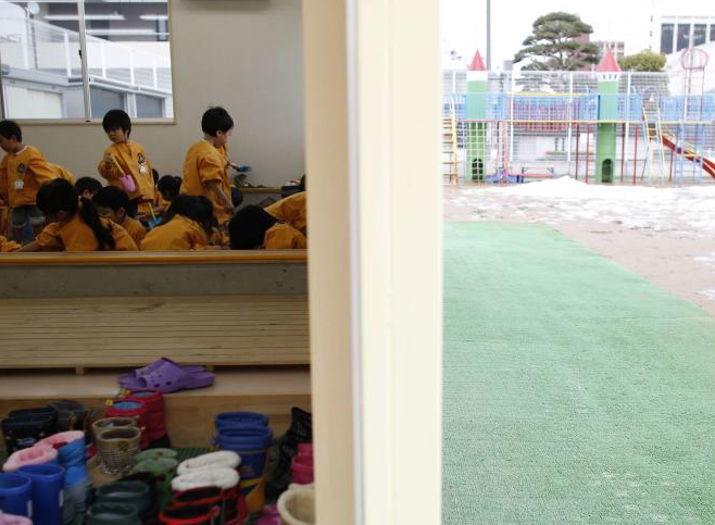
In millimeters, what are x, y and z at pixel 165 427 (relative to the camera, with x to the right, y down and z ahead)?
(-608, 524, 2686)

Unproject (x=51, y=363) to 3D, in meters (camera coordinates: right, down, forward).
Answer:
(-1.05, 0.35, 2.92)

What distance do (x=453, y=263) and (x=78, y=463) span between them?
5102mm

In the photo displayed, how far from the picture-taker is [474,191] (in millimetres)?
14879

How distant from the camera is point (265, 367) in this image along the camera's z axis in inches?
118

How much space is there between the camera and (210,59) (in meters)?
7.96

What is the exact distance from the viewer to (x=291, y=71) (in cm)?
798

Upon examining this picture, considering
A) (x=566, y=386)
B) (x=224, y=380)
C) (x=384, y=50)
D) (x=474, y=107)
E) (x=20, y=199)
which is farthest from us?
(x=474, y=107)

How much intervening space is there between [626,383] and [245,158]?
5134mm

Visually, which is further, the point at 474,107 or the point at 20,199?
the point at 474,107

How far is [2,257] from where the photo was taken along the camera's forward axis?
385 centimetres

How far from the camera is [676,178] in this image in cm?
1724

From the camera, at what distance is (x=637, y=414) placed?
343 cm

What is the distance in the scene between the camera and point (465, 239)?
855 cm

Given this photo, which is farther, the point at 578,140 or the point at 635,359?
the point at 578,140

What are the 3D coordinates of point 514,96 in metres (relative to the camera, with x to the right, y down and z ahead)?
(3.00, -3.17, 16.25)

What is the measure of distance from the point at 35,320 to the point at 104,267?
485 millimetres

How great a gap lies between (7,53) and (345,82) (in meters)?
7.56

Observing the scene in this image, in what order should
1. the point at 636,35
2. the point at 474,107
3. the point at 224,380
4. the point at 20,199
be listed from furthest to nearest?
the point at 636,35 > the point at 474,107 > the point at 20,199 > the point at 224,380

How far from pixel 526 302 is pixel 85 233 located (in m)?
2.84

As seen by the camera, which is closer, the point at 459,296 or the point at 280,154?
the point at 459,296

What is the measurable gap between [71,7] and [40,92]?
3.82 feet

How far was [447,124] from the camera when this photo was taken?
17.1 m
